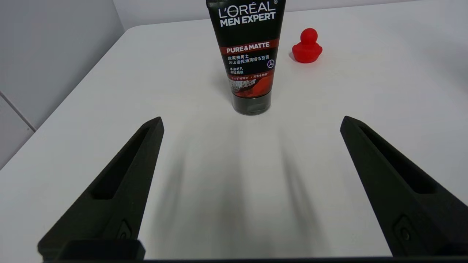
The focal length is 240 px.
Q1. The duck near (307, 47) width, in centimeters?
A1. 3.7 cm.

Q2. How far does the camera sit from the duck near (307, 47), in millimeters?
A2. 359 mm.

